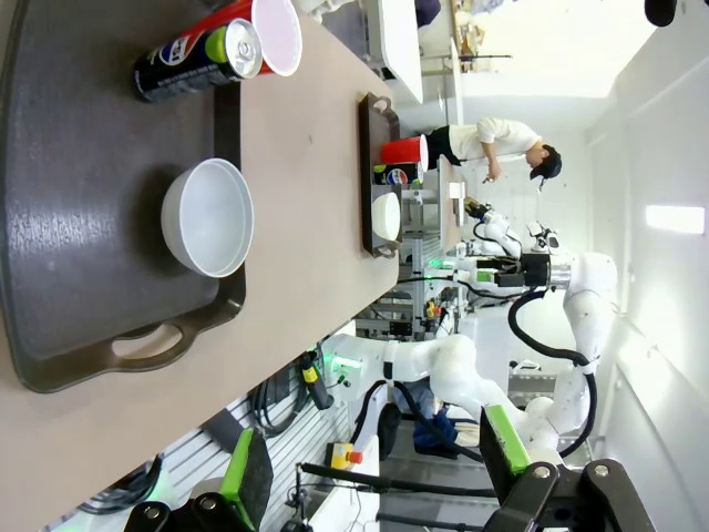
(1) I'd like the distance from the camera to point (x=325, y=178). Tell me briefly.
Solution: Somewhere near 72.6 centimetres.
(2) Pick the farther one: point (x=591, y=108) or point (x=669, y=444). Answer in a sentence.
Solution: I think point (x=591, y=108).
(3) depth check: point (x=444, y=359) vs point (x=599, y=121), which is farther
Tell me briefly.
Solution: point (x=599, y=121)
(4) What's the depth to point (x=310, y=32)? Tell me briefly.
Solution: About 63.3 centimetres from the camera.
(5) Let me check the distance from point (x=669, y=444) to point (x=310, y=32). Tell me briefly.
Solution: Estimated: 365.1 centimetres.
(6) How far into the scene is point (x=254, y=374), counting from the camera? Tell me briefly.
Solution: Close to 53.3 centimetres.
